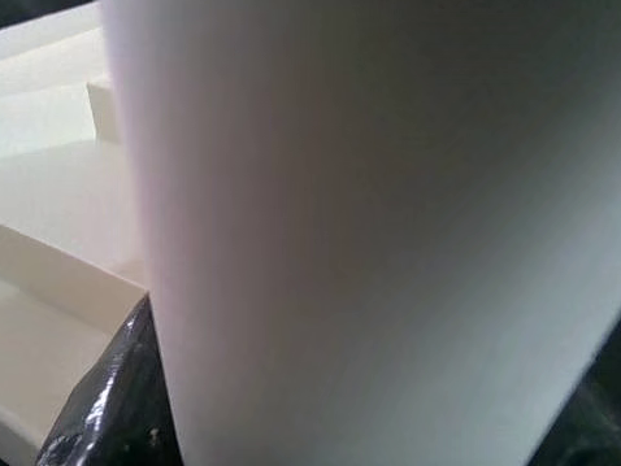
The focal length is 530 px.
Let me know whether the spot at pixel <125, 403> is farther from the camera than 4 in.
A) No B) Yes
A) No
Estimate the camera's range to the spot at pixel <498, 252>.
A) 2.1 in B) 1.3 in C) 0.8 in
A) 2.1 in
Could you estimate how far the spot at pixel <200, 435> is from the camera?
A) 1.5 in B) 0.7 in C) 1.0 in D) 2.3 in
D) 2.3 in
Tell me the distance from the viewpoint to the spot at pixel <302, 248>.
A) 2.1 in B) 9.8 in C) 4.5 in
A) 2.1 in
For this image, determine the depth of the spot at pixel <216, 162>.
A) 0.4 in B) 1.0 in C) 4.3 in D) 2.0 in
D) 2.0 in
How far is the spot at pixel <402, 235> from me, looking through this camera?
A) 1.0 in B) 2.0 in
B) 2.0 in
